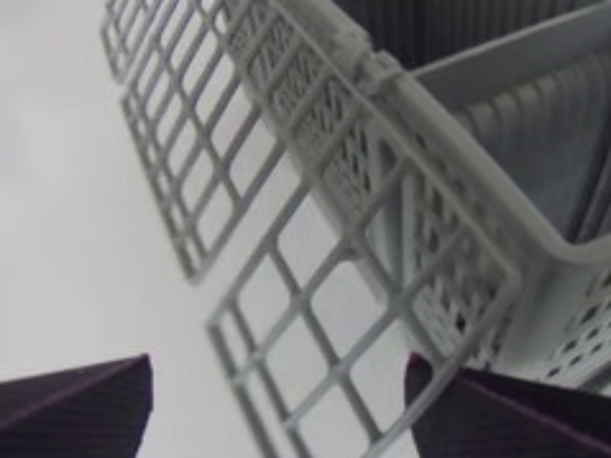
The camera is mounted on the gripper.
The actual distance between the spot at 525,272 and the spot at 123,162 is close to 9.0 inches.
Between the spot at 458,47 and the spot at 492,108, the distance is 3.3 inches.
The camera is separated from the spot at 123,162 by 11.0 inches.
